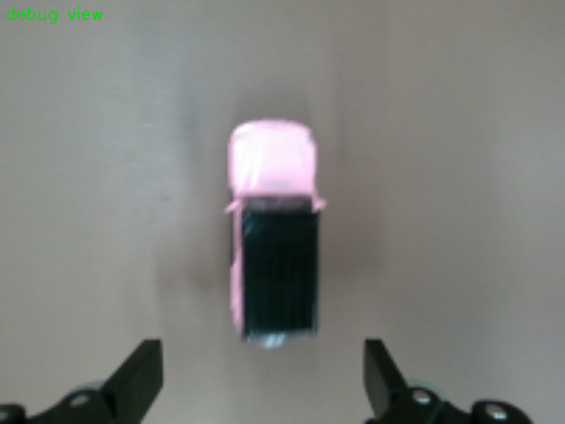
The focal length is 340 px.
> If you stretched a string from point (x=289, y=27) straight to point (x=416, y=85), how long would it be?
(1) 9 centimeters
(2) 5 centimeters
(1) 9 centimeters
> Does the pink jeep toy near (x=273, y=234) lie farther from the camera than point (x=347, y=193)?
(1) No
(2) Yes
(1) No
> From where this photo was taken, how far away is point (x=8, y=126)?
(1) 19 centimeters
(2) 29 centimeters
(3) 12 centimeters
(1) 19 centimeters
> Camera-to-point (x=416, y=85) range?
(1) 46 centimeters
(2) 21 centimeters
(2) 21 centimeters
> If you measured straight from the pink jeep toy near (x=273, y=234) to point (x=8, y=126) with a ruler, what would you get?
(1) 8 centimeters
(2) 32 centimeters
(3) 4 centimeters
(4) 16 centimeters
(4) 16 centimeters
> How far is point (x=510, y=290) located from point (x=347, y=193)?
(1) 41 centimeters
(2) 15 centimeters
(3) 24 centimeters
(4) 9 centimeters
(2) 15 centimeters
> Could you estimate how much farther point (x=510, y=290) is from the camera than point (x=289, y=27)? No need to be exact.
5 centimeters
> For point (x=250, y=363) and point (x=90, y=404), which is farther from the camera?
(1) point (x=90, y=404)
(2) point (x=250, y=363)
(2) point (x=250, y=363)
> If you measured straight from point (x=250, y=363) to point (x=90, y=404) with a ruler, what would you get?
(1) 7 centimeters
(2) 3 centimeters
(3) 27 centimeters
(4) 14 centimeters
(4) 14 centimeters
